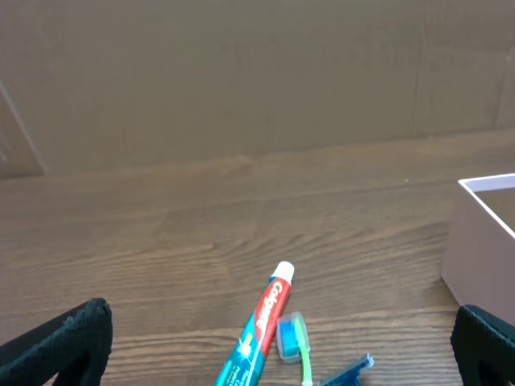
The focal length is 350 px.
Which ways, and how much each, should the gripper shift so its fingertips land on the tube?
[A] 1 in right, 6 in up, 4 in forward
[B] 1 in left, 6 in up, 4 in forward
[C] 1 in left, 6 in down, 4 in forward
[D] 1 in right, 6 in down, 4 in forward
C
